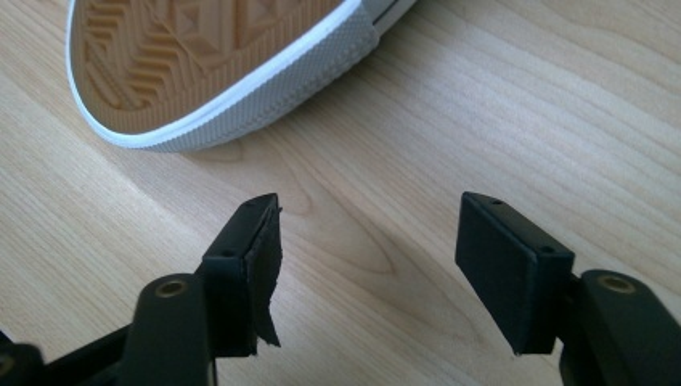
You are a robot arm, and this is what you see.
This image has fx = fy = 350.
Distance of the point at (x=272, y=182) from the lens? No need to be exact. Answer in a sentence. The point at (x=272, y=182) is at a depth of 0.14m.
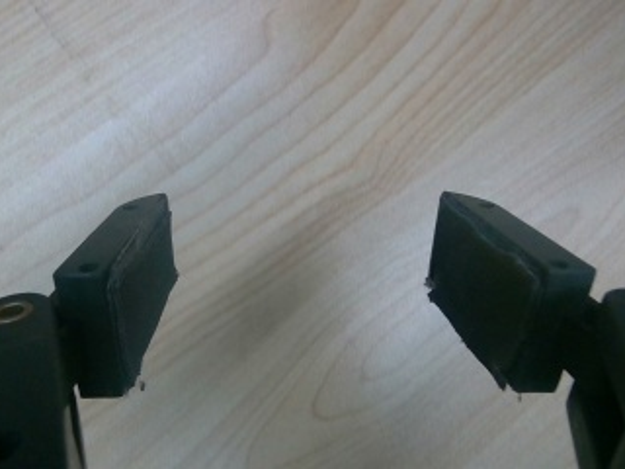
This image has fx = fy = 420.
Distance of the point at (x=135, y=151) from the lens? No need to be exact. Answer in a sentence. The point at (x=135, y=151) is at a depth of 0.15m.
